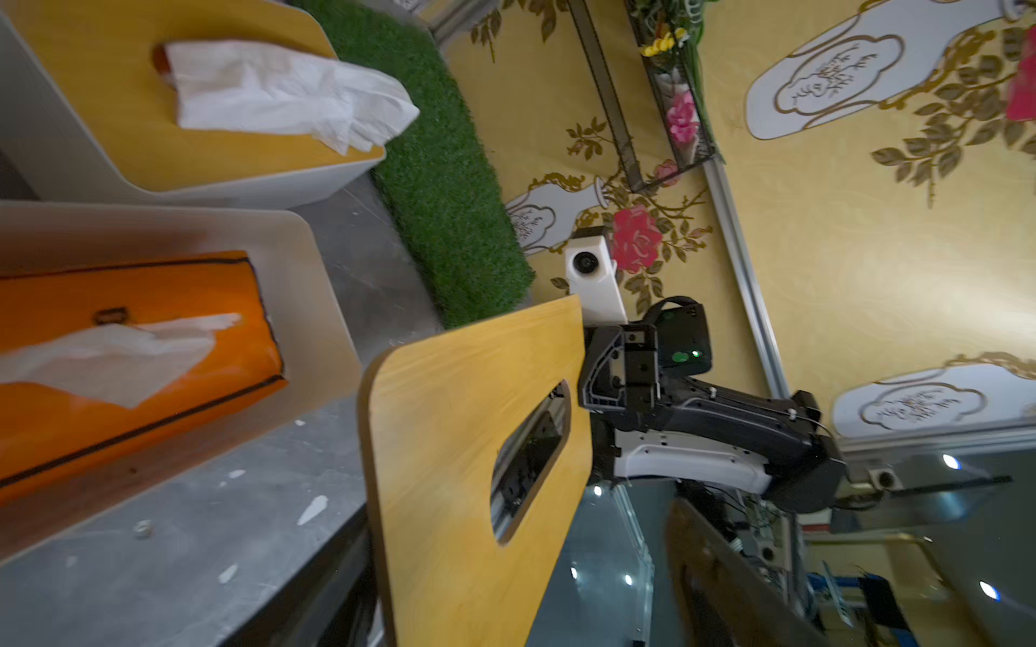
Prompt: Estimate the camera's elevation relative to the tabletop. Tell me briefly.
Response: The camera is 0.327 metres above the tabletop.

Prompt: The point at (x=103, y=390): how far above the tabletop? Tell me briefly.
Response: Measured up from the tabletop, the point at (x=103, y=390) is at 0.102 metres.

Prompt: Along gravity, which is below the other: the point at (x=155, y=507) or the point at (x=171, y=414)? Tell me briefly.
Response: Of the point at (x=155, y=507) and the point at (x=171, y=414), the point at (x=155, y=507) is lower.

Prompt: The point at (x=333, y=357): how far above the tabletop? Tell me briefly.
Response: Measured up from the tabletop, the point at (x=333, y=357) is at 0.084 metres.

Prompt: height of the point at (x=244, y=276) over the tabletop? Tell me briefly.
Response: The point at (x=244, y=276) is 0.079 metres above the tabletop.

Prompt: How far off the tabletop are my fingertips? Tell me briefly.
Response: The tool tip's height over the tabletop is 0.268 metres.

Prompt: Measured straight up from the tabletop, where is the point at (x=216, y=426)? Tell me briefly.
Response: Relative to the tabletop, the height of the point at (x=216, y=426) is 0.064 metres.

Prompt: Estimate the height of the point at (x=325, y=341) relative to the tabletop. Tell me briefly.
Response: Relative to the tabletop, the height of the point at (x=325, y=341) is 0.083 metres.

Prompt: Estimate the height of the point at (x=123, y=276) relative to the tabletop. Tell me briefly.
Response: The point at (x=123, y=276) is 0.084 metres above the tabletop.

